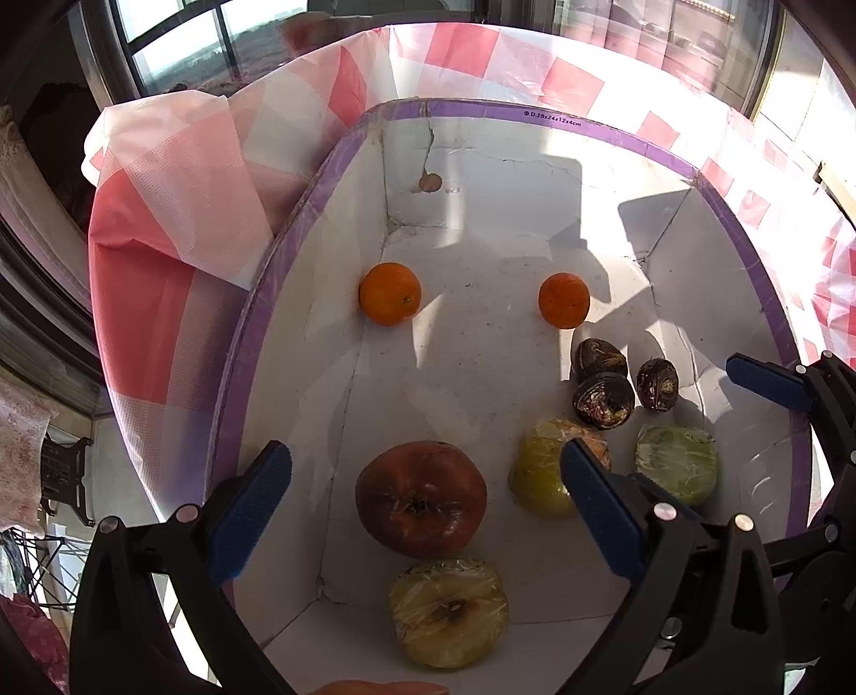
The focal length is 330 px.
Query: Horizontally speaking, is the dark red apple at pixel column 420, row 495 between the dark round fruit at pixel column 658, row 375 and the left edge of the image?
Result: yes
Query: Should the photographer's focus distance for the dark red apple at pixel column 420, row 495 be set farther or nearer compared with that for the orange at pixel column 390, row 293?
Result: nearer
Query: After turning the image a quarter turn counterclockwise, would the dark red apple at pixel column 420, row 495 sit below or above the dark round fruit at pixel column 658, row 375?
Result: below
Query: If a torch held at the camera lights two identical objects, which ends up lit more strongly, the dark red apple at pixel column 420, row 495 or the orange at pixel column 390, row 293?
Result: the dark red apple
